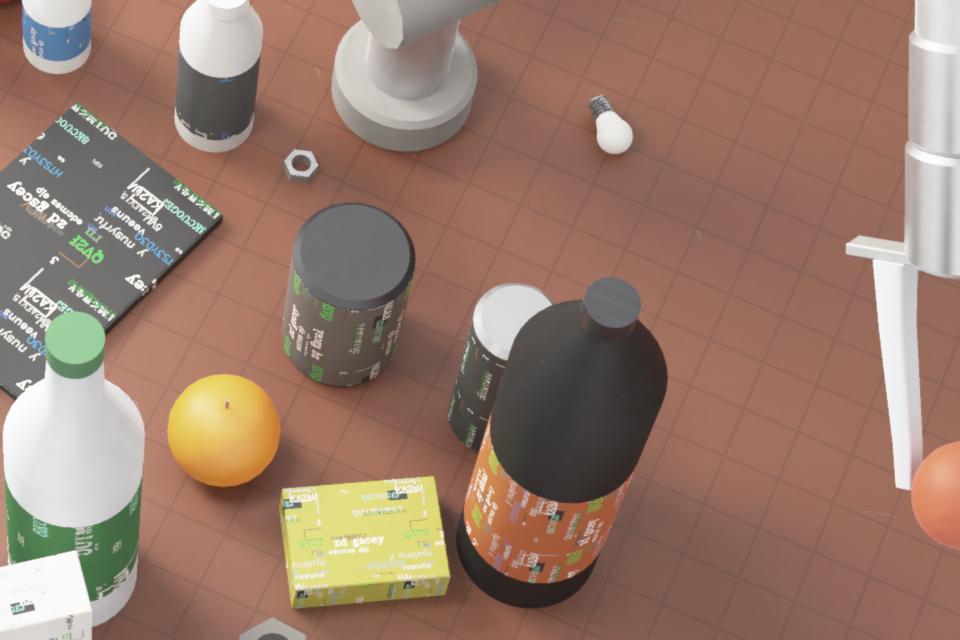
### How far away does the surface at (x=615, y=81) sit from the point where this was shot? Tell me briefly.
6.3 ft.

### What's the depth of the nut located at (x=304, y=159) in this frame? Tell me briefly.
Looks like 6.1 ft.

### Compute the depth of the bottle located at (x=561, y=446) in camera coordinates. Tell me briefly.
5.0 ft.

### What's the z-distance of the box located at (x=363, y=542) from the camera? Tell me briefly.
Somewhere near 5.6 ft.

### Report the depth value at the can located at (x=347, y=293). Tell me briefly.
Somewhere near 5.5 ft.

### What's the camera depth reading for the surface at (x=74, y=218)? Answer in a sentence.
The depth is 5.9 ft.

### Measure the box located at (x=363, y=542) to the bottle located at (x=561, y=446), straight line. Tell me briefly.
Best guess: 0.7 ft.

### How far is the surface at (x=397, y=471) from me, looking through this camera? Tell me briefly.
About 5.8 ft.

